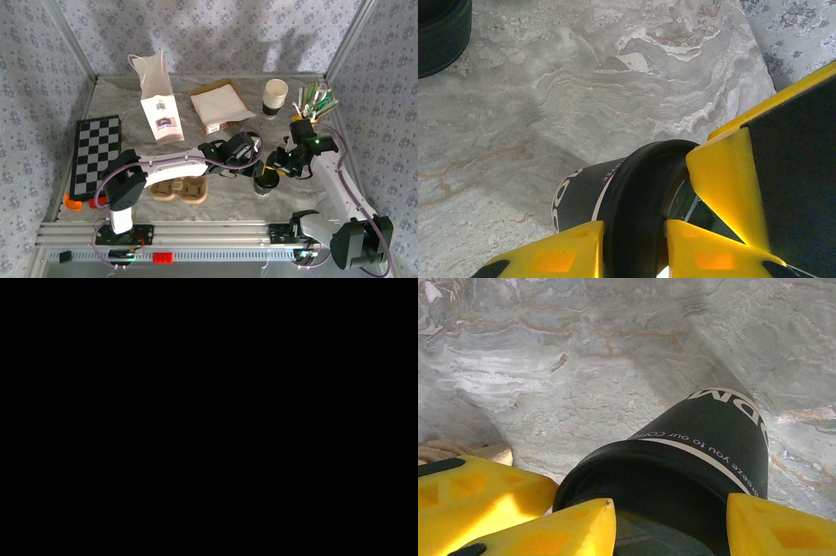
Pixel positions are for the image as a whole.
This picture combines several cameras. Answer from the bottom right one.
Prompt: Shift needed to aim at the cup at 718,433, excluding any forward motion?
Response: right: 0.8 inches / up: 0.0 inches

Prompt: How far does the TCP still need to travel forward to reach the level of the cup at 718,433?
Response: 1.7 inches

